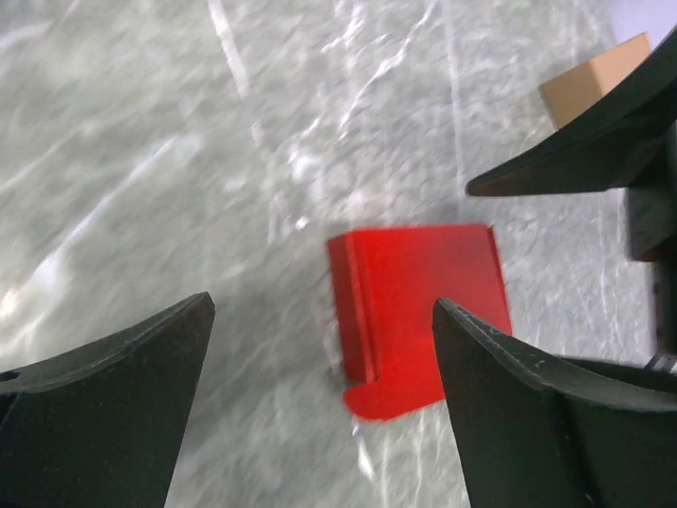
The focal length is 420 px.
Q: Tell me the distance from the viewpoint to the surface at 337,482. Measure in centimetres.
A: 22.4 centimetres
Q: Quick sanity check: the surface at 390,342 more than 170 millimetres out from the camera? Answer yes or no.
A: Yes
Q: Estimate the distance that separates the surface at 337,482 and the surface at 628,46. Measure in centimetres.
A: 51.6 centimetres
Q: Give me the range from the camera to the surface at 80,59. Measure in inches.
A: 7.3 inches
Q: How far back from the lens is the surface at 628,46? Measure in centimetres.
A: 44.0 centimetres
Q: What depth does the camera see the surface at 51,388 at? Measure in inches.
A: 2.7 inches
